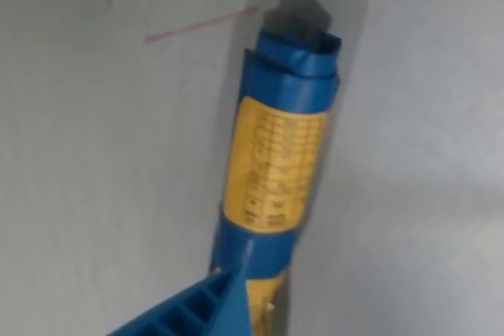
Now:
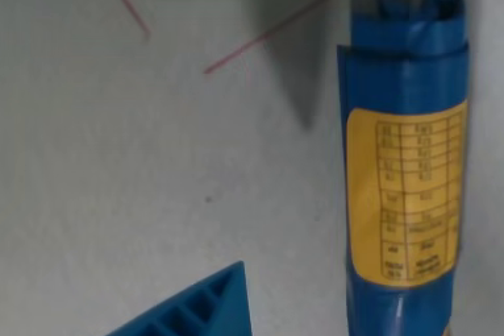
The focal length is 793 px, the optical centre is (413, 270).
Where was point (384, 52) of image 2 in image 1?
[274, 63]
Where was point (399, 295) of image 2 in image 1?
[251, 237]
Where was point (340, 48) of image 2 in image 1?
[246, 50]
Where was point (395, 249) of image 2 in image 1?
[254, 203]
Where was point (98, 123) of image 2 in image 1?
[54, 56]
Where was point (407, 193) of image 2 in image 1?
[270, 164]
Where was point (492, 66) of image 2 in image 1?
[357, 91]
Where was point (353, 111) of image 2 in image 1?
[245, 97]
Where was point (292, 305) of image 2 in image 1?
[173, 229]
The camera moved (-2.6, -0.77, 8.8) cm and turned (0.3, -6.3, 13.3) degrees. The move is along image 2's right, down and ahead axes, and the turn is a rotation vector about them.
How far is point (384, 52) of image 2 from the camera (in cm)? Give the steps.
Same point in image 1: (274, 63)
Lens distortion: small
With the camera's turn undone = (274, 63) rotated by (-0.3, 6.3, -13.3) degrees = (319, 98)
Parallax in x = 319 - 384 = -65 px
Pixels from centre = 319 - 413 = -94 px
Depth = (focal length * move right - pixels from centre * move ahead) / parallax = (793 * (-2.6) - (-94) * 8.8) / (-65) = (-2061.8 - (-827.2)) / (-65) = -1234.6 / (-65) = 19.0 cm
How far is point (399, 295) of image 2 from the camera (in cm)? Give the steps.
Same point in image 1: (251, 237)
Lens distortion: small
With the camera's turn undone = (251, 237) rotated by (-0.3, 6.3, -13.3) degrees = (337, 269)
Parallax in x = 337 - 399 = -62 px
Pixels from centre = 337 - 413 = -76 px
Depth = (focal length * move right - pixels from centre * move ahead) / parallax = (793 * (-2.6) - (-76) * 8.8) / (-62) = (-2061.8 - (-668.8)) / (-62) = -1393 / (-62) = 22.5 cm
